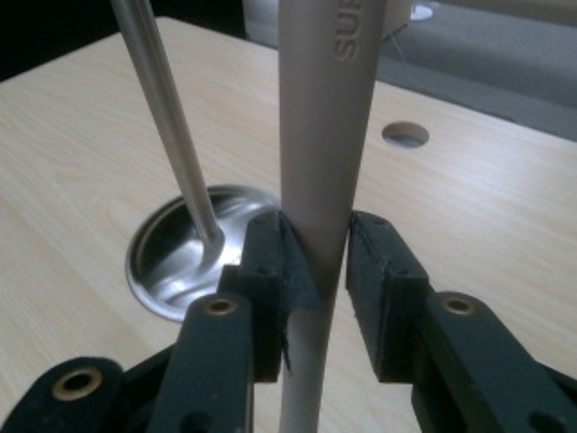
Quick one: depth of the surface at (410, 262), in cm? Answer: ~7.8 cm.
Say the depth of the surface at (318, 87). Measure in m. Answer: ~0.073 m.
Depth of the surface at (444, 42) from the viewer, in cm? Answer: ~192.8 cm.
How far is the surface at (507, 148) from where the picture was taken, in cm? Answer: ~40.2 cm.
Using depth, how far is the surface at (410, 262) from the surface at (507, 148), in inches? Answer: ~15.3 in.
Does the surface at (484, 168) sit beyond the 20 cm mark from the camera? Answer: Yes.
